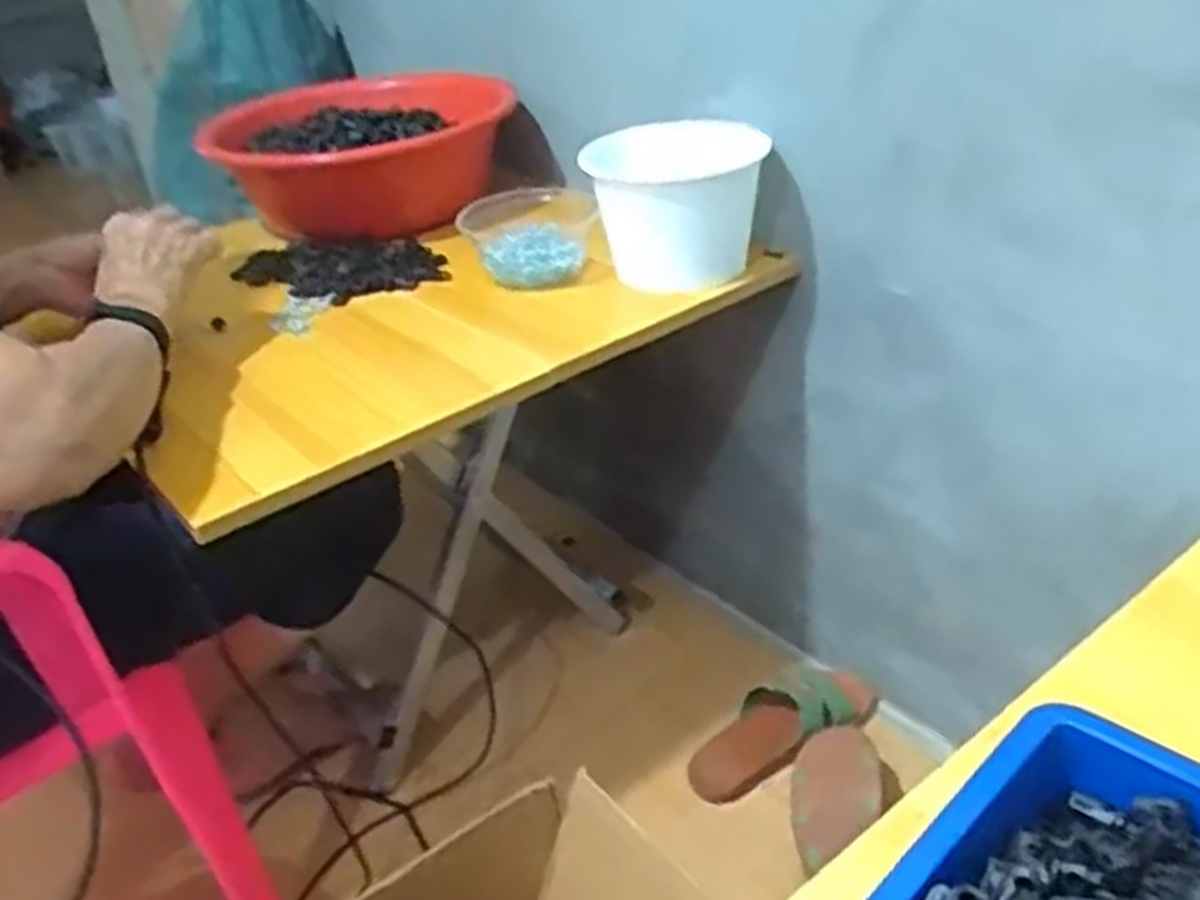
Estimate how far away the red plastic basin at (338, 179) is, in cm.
118.6
